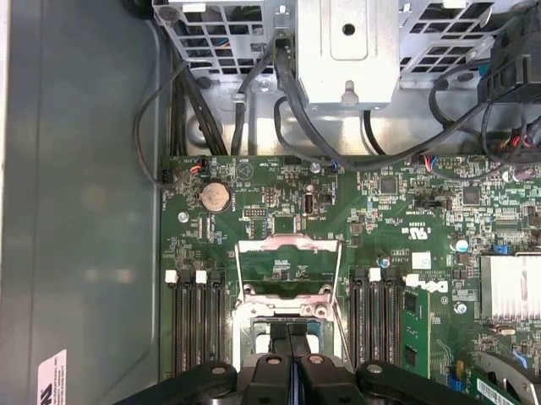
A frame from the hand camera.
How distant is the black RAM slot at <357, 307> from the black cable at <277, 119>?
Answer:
Roughly 5.4 inches.
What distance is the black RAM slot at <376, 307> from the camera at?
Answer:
Roughly 9.1 inches.
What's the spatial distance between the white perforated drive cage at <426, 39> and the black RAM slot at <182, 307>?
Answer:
Roughly 9.3 inches.
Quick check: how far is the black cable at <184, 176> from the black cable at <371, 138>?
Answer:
Roughly 5.3 inches.
